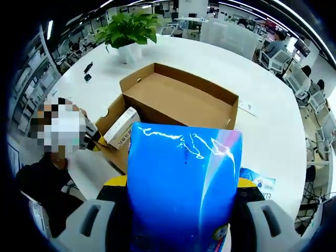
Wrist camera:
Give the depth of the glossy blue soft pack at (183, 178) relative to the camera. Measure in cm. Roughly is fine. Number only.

7

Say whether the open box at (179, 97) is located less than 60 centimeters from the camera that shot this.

yep

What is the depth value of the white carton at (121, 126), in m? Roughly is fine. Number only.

0.26

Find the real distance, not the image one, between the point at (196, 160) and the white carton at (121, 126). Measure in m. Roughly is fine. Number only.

0.24

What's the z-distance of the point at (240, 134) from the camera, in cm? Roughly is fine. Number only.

8

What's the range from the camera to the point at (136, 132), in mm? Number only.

80

